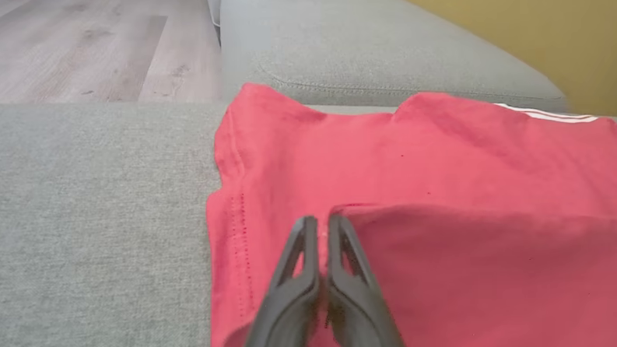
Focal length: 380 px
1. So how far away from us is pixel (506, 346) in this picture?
approx. 14 cm
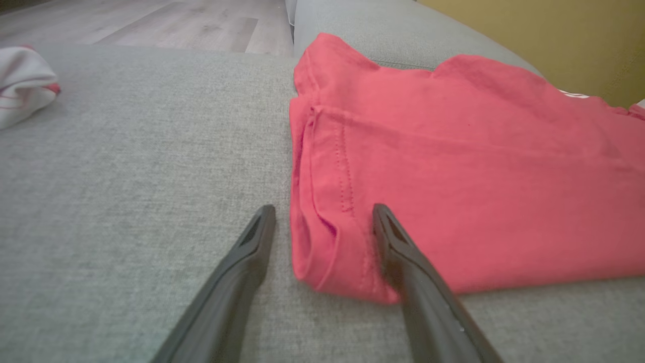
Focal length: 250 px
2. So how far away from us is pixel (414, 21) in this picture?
approx. 58 cm
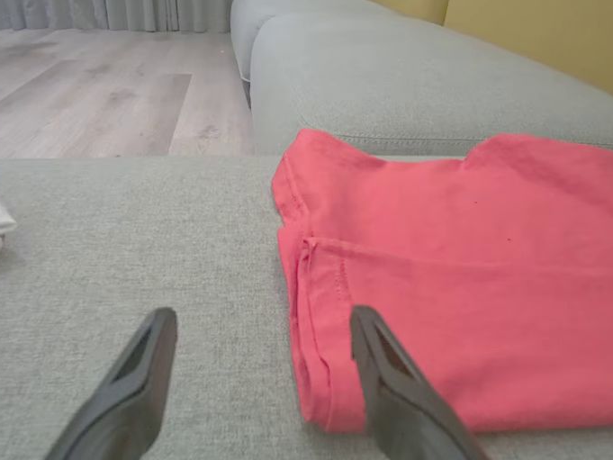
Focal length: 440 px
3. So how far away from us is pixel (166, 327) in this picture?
approx. 9 cm
